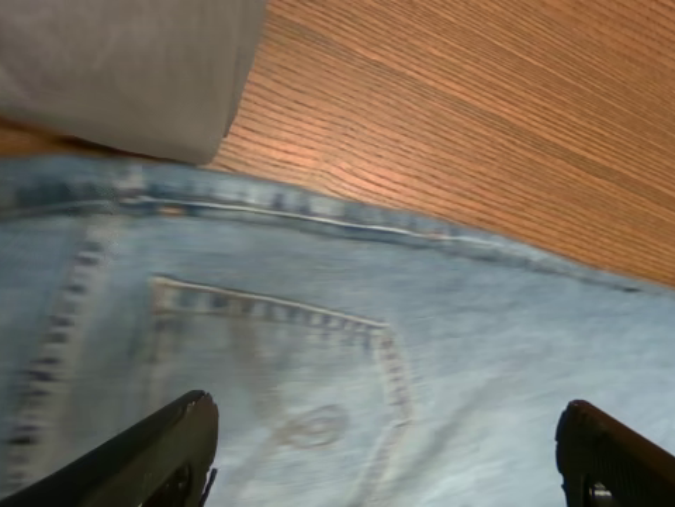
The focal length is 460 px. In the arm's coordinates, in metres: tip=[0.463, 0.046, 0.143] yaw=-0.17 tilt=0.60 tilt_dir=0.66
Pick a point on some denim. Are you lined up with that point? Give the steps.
Denim: pixel (391, 338)
Where the gripper would land, going straight down: (265, 312)
Offset right in the image ≈ 0.071 m
Offset up in the image ≈ -0.019 m
Image right, in the arm's axes = (cos(yaw), sin(yaw)) = (cos(-0.17), sin(-0.17)) = (0.986, -0.169)
Image up, in the arm's axes = (-sin(yaw), cos(yaw)) = (0.169, 0.986)
Move = offset right · image right + offset up · image up = 0.071 · (0.986, -0.169) + (-0.019) · (0.169, 0.986) = (0.067, -0.031) m
Target = tip + move = (0.463, 0.046) + (0.067, -0.031) = (0.530, 0.015) m
Distance to move = √(0.067² + (-0.031)²) = 0.074 m
Lined up (within 0.02 m)? 0.074 ≥ 0.02, so no
